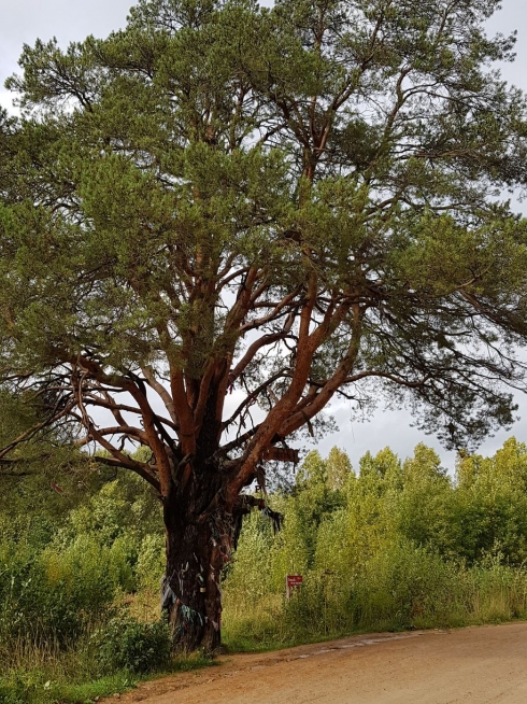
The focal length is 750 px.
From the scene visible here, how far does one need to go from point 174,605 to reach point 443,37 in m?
9.93

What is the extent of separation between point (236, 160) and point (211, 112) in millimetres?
3062

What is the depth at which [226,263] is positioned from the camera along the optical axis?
1138cm

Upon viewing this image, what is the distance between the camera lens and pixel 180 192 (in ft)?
31.8

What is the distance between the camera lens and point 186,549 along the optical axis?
12.2m

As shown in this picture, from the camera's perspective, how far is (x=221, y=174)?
956 cm

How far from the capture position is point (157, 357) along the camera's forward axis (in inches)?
396

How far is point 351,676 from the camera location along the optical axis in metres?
9.07

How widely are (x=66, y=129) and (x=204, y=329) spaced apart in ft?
13.9

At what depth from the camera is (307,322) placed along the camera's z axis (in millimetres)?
12095

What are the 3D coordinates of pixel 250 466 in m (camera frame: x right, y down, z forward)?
(-0.23, 1.88, 12.39)

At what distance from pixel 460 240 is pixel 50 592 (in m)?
7.57

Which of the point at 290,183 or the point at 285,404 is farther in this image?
the point at 285,404

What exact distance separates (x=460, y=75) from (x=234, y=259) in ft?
15.5

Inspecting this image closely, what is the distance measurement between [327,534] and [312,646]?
13.0 metres

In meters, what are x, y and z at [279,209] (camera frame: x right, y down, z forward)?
(0.18, -1.77, 9.37)

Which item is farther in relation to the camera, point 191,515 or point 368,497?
point 368,497

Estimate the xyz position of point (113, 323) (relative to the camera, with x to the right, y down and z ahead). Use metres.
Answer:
(-1.94, -0.37, 9.59)

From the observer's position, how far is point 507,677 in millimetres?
8850

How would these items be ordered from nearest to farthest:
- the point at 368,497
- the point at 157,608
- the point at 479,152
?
1. the point at 479,152
2. the point at 157,608
3. the point at 368,497

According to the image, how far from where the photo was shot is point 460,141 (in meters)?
12.1

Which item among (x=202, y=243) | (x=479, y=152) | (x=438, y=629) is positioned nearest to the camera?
(x=202, y=243)
